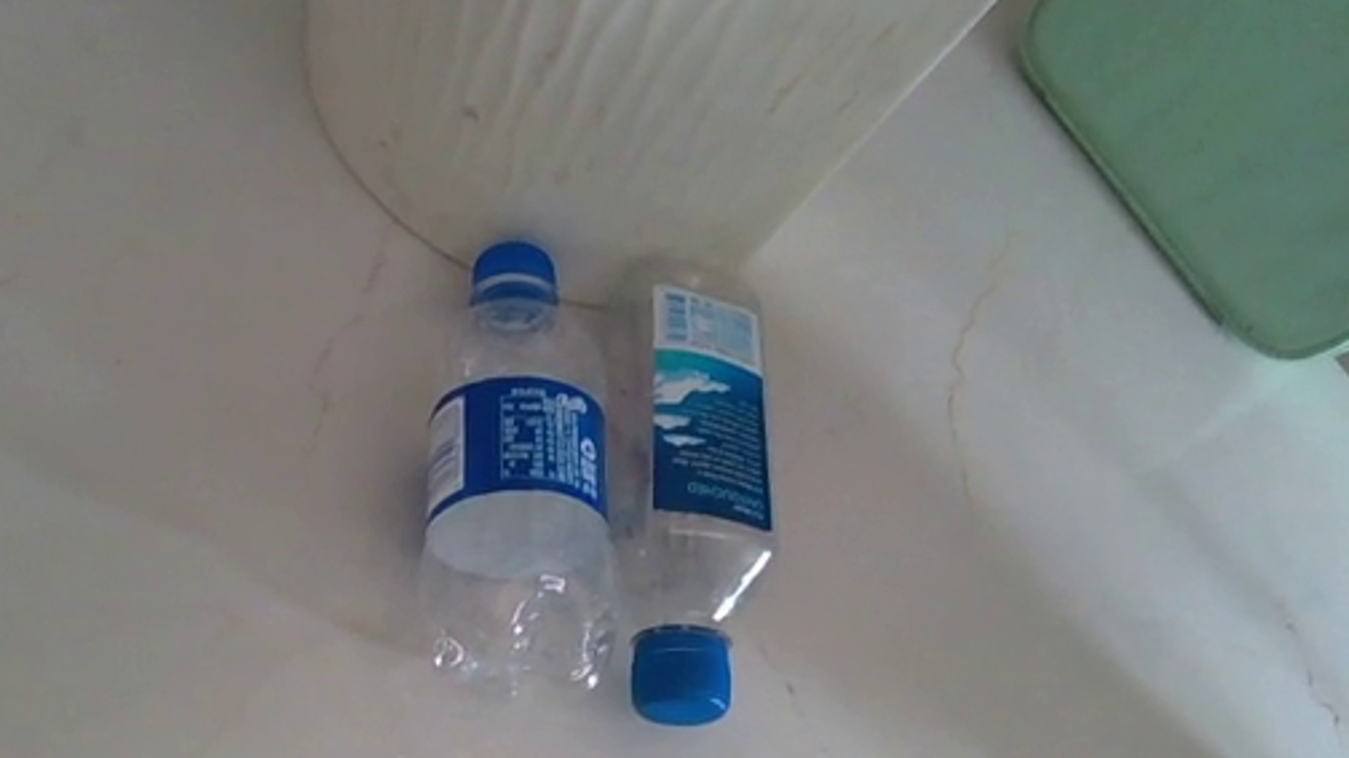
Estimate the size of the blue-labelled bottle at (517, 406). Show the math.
Actual size ≈ 15.3 cm
Edge pixels: (517, 242), (517, 681)
Apparent size = 681 − 242 = 439 px
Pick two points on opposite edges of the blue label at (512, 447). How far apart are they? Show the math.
Actual size ≈ 5.2 cm
Edge pixels: (431, 449), (602, 446)
Apparent size = √((602 − 431)² + (449 − 446)²) = 171 px
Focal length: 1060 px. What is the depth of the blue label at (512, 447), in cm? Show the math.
Depth = focal length × actual size / apparent size = 1060 × 5.2 / 171 = 32.2 cm
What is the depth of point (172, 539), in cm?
31.8
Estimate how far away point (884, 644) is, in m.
0.391
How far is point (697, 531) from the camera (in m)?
0.321
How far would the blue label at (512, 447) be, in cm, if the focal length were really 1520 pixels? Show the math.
Depth = focal length × actual size / apparent size = 1520 × 5.2 / 171 = 46.2 cm
